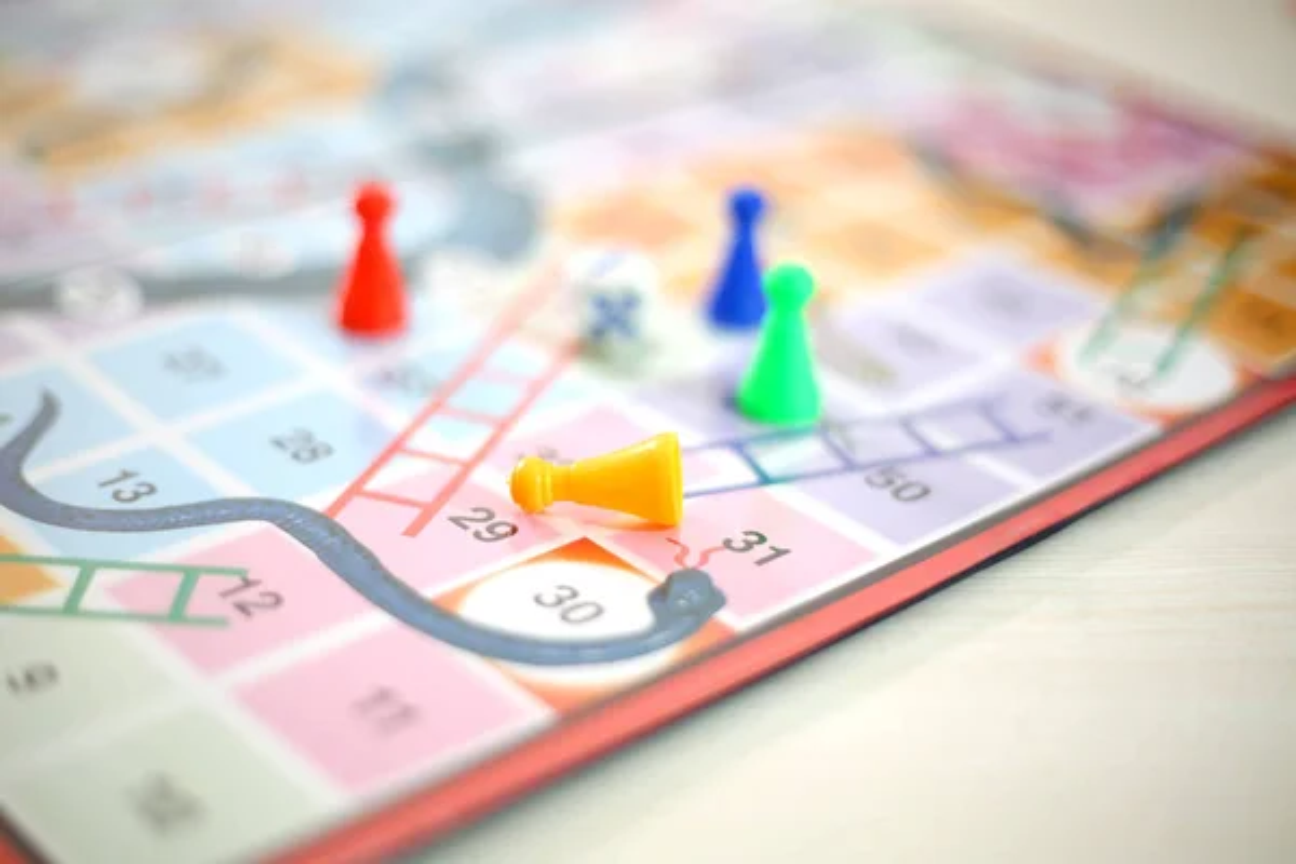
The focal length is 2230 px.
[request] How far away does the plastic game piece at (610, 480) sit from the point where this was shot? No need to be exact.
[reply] 294 mm
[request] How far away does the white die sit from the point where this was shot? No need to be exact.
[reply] 333 mm
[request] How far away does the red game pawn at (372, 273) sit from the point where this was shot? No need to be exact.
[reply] 333 mm
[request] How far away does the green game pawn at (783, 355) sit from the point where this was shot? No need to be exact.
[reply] 318 mm
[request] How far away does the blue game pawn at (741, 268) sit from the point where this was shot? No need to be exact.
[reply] 343 mm
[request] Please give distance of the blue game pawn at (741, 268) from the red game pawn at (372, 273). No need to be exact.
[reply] 57 mm
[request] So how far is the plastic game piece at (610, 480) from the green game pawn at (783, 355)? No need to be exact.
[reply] 38 mm
